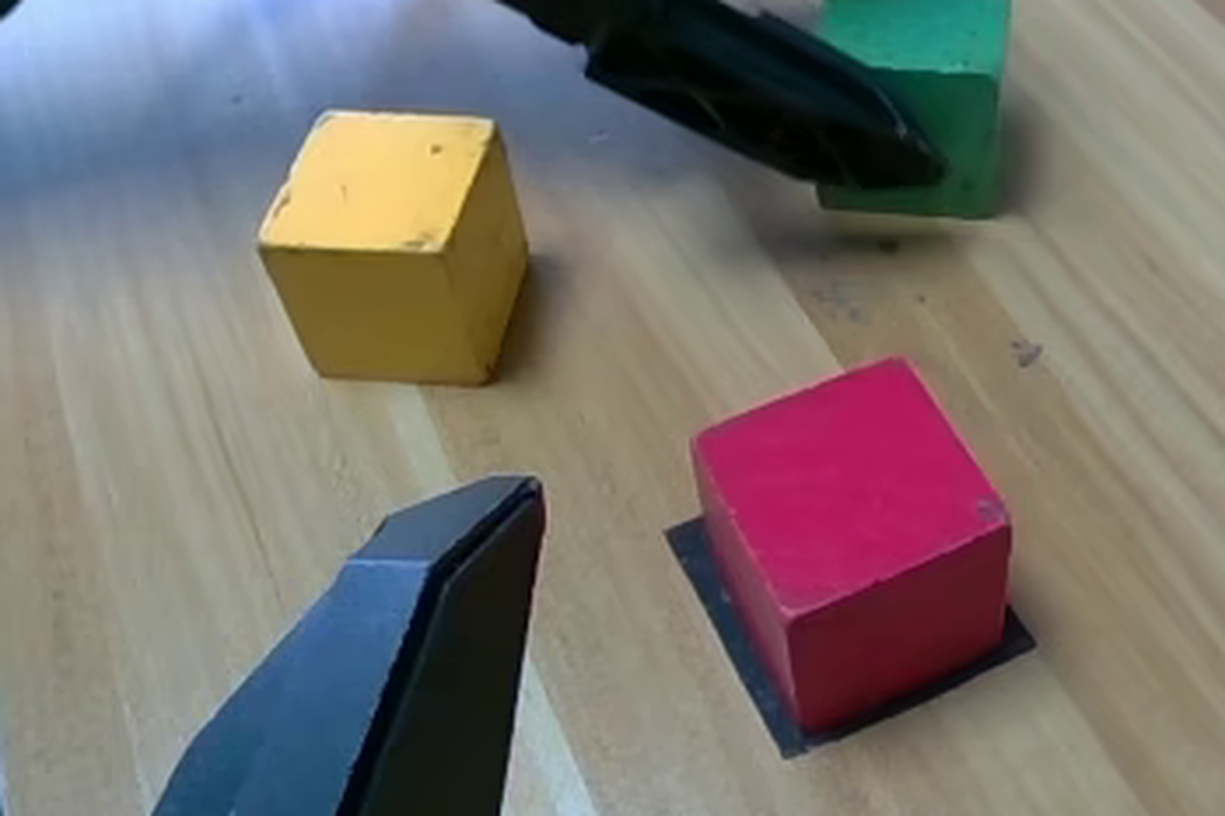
1. With 12 o'clock as straight ahead, which is closer to the direction of the yellow block at column 400, row 239 for a viewer in front of the camera looking back at it: 9 o'clock or 3 o'clock?
3 o'clock
2. To find the red block at column 845, row 523 in the image after spotting the yellow block at column 400, row 239, should I look left or right?
right
